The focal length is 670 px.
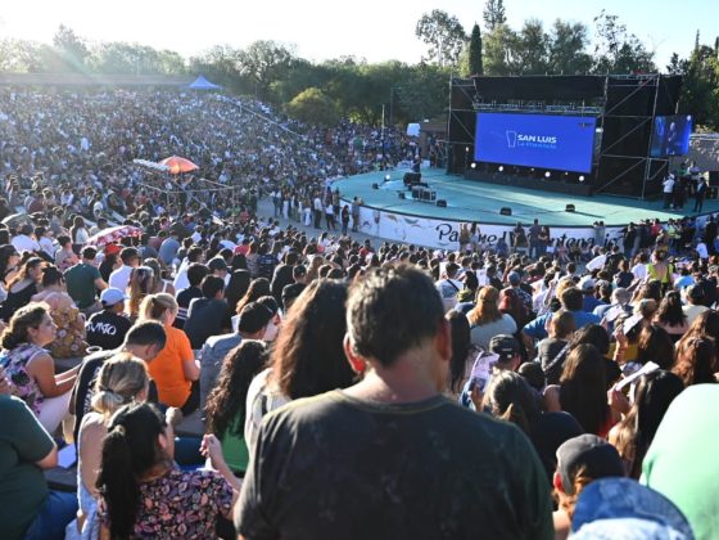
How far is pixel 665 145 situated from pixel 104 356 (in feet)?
95.5

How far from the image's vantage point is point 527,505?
1.68 meters

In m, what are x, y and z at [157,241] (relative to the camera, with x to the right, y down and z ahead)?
(-3.88, -0.55, 12.62)

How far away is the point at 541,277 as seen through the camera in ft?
40.1

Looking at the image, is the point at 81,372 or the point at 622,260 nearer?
the point at 81,372

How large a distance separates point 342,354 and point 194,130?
37789 millimetres

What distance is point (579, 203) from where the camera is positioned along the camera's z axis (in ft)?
92.0

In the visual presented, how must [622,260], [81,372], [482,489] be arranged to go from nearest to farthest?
[482,489] < [81,372] < [622,260]

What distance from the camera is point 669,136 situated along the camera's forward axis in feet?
93.5

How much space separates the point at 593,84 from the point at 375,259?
20967 mm

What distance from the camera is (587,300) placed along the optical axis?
8794mm

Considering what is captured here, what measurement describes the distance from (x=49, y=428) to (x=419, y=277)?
353 centimetres

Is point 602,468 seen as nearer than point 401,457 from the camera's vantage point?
No

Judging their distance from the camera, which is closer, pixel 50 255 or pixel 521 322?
pixel 521 322

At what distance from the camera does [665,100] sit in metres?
28.3

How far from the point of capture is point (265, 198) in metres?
31.4

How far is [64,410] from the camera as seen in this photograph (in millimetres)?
4447

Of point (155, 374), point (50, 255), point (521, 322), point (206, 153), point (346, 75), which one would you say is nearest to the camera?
point (155, 374)

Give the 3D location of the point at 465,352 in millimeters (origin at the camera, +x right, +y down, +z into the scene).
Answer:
(793, 622, 5060)

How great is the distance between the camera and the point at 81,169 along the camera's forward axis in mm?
25994

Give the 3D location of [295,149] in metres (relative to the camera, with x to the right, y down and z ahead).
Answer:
(-3.87, -7.28, 40.33)

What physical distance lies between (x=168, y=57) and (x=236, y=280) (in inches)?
3031

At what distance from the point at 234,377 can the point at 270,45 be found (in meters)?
65.1
